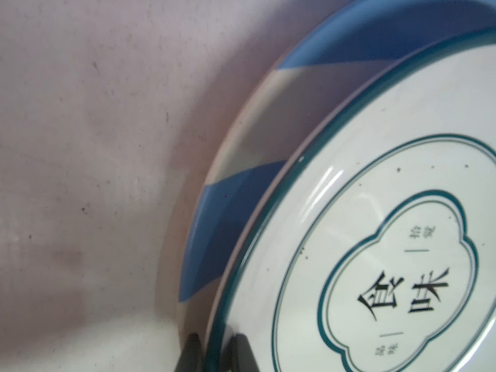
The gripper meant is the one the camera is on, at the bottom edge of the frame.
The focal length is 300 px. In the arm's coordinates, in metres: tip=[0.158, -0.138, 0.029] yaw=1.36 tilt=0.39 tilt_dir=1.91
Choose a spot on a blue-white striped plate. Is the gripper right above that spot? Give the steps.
Blue-white striped plate: pixel (247, 179)
Spot straight below the gripper: (212, 356)
Error right in the image ≈ 0.015 m
Error up in the image ≈ 0.050 m
Image right, in the arm's axes = (cos(yaw), sin(yaw)) = (cos(1.36), sin(1.36)) = (0.209, 0.978)
Image up, in the arm's axes = (-sin(yaw), cos(yaw)) = (-0.978, 0.209)
Move = error right × image right + error up × image up = 0.015 × (0.209, 0.978) + 0.050 × (-0.978, 0.209) = (-0.046, 0.025) m
Goal = tip + move = (0.158, -0.138) + (-0.046, 0.025) = (0.112, -0.113) m
Length of the move = √((-0.046)² + 0.025²) = 0.052 m
Lined up (within 0.02 m)? 0.052 ≥ 0.02, so no
